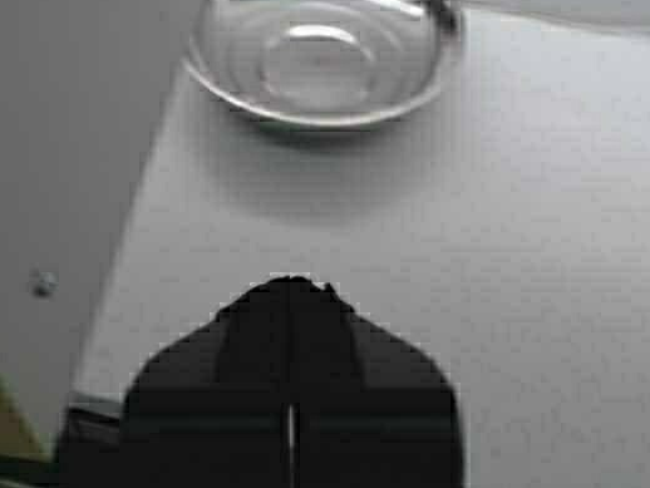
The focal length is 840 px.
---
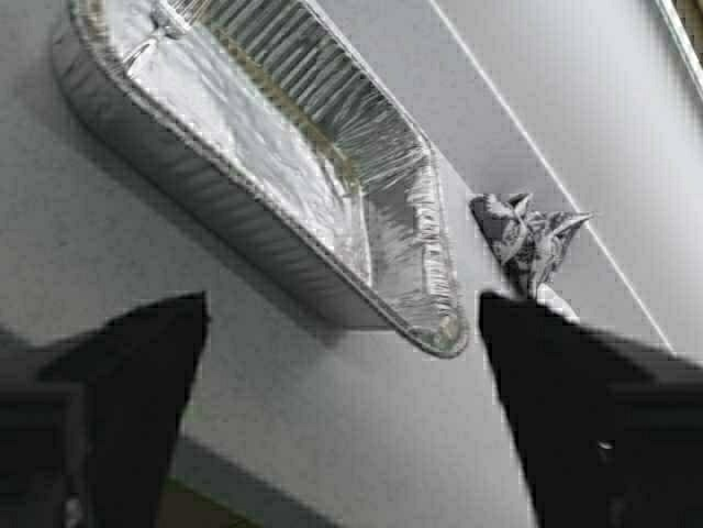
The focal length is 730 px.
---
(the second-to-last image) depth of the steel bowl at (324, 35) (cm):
94.8
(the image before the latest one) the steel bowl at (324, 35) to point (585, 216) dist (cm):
35.1
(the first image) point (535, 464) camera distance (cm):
66.7
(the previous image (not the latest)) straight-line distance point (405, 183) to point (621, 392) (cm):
28.9
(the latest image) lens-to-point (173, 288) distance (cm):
39.6
